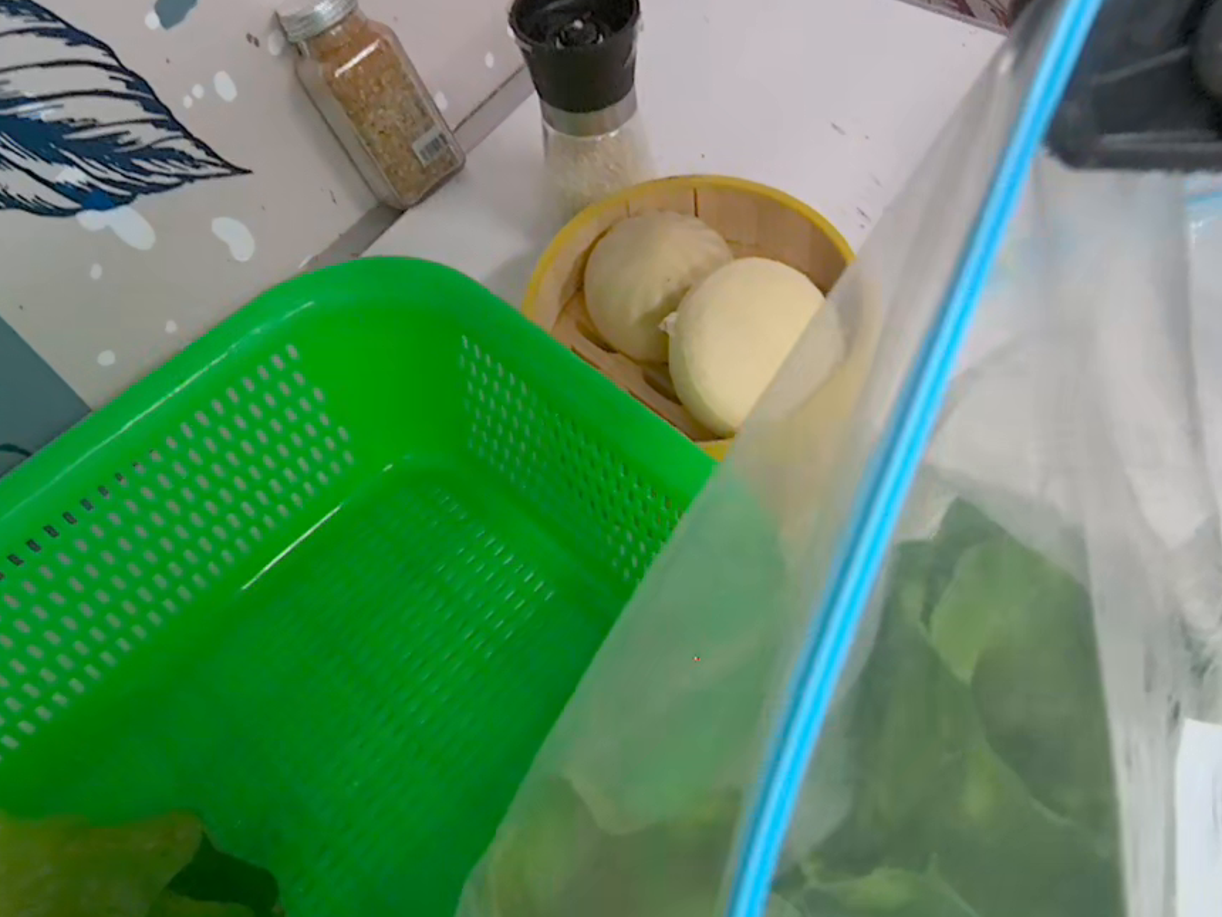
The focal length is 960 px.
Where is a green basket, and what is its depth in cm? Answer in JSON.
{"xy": [272, 610], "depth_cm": 42.7}
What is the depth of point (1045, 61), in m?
0.081
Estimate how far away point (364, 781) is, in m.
0.387
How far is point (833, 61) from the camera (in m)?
0.642
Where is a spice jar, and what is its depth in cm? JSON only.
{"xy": [357, 71], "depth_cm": 52.6}
